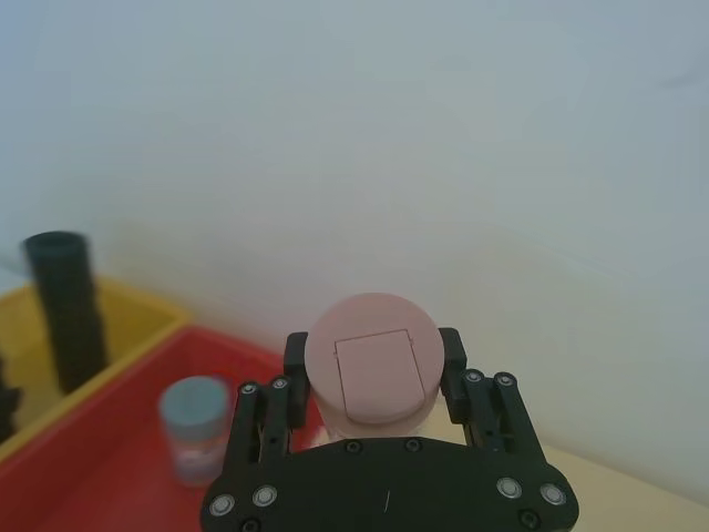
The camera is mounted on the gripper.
The pink-capped jar seen at x=374, y=371 lies at roughly 15.5 cm from the camera.
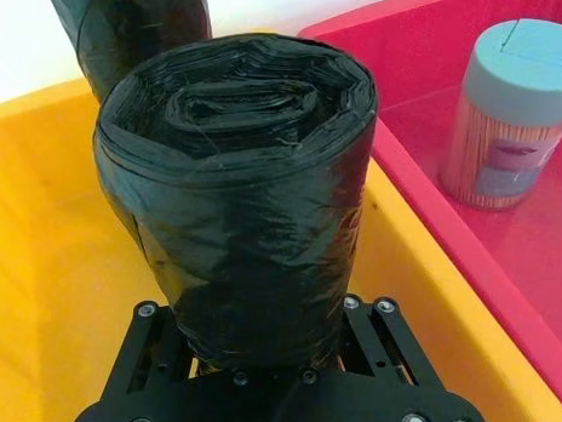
The garbage bag seen at x=236, y=199 lies at roughly 7.9 cm from the camera.
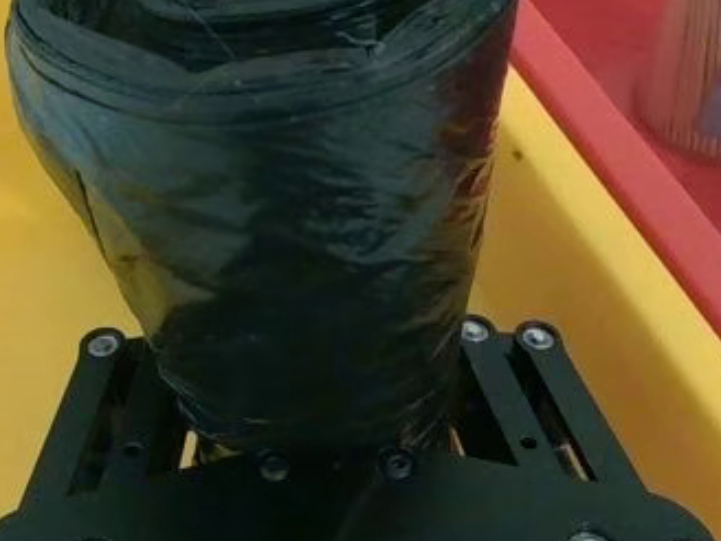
The garbage bag seen at x=271, y=126 lies at roughly 7.5 cm from the camera.
